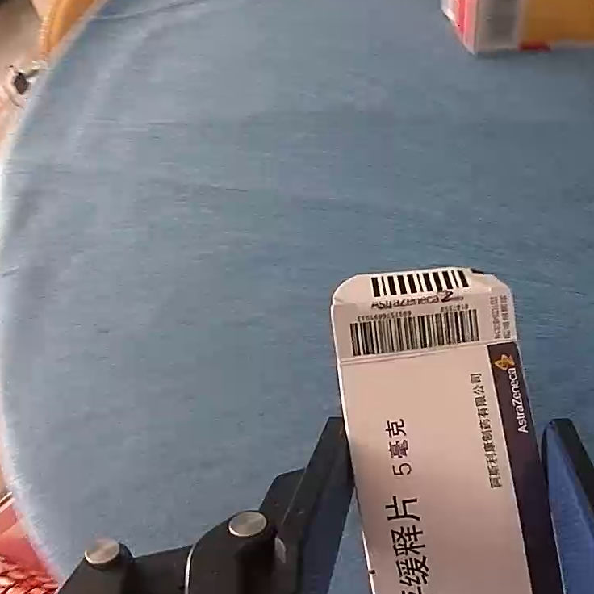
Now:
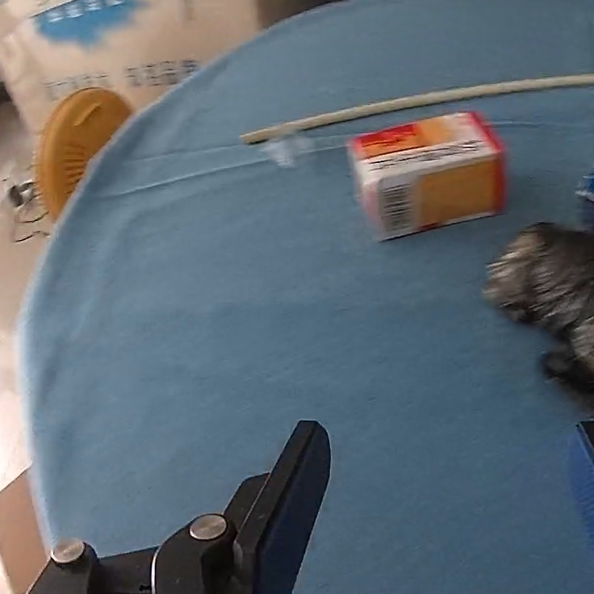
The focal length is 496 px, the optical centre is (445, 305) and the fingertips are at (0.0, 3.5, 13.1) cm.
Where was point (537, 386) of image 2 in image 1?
out of view
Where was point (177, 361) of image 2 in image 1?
[201, 179]
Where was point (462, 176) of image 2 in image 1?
out of view
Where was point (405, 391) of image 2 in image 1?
[515, 219]
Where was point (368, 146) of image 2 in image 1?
out of view
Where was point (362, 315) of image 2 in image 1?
[455, 131]
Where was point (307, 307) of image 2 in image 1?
[381, 115]
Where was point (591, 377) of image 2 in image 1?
out of view
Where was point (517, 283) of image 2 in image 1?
out of view
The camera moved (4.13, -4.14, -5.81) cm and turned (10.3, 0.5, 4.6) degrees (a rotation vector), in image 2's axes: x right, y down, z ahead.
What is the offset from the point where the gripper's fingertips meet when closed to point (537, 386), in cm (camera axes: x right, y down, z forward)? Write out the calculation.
Match in image 1: out of view, so can't triangulate
Depth ≈ 23.7 cm
Right of the camera = (x − centre x) × depth ÷ focal length = (537 − 445) × 23.7 ÷ 496 = 4.4 cm
Down from the camera = (y − centre y) × depth ÷ focal length = (386 − 305) × 23.7 ÷ 496 = 3.9 cm
Offset = (right, down, depth) − fingertips = (4.4, 3.9, 23.7) − (0.0, 3.5, 13.1) = (4.4, 0.4, 10.6) cm
If I closed now, would that point be between the fingertips? no
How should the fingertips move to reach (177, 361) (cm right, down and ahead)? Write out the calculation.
Match in image 1: (201, 179)
Lens distortion: too large to triangulate
Depth ≈ 24.1 cm
Right of the camera ≈ -14.6 cm
Down from the camera ≈ 3.0 cm
Offset = (right, down, depth) − fingertips = (-14.6, 3.0, 24.1) − (0.0, 3.5, 13.1) = (-14.6, -0.5, 11.0) cm
If I closed now, would that point be between the fingertips? no
